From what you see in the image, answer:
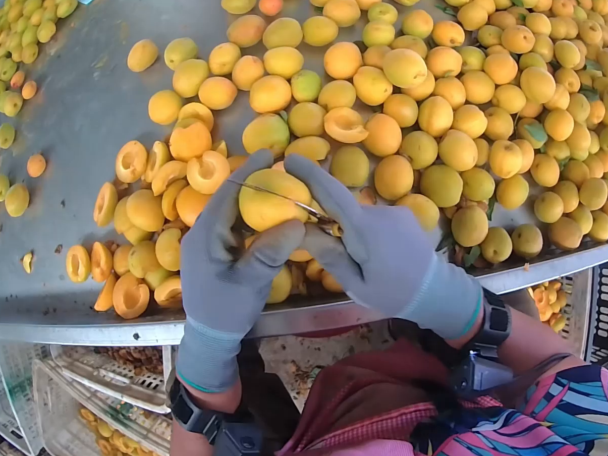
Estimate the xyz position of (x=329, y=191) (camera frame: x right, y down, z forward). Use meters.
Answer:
(0.016, -0.024, 0.205)

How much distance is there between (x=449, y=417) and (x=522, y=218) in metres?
0.284

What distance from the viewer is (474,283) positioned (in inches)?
8.83

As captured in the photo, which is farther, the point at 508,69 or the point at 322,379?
the point at 322,379

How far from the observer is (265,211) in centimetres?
19.4

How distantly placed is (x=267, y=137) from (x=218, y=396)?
25.1cm

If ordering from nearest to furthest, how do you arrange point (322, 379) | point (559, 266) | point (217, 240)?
point (217, 240) → point (559, 266) → point (322, 379)

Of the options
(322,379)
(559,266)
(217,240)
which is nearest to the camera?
(217,240)

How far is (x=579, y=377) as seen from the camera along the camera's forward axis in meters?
0.170

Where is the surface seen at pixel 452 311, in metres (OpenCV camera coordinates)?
(0.110, 0.064, 0.209)

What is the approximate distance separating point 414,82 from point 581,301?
64.2 centimetres

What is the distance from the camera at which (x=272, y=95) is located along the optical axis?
318mm

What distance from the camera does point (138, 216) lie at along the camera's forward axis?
0.316 meters

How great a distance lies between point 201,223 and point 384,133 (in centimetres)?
21.2

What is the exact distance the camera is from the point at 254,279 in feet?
0.670

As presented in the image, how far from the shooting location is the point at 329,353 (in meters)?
0.733

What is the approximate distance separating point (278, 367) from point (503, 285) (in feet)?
1.972

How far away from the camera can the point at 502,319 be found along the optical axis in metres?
0.213

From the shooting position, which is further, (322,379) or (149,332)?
(322,379)

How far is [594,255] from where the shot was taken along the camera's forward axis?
29.3cm

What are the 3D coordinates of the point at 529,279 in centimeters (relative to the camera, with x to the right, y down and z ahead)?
(26.6, 6.1, 29.6)

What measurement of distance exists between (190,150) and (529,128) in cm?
41.6
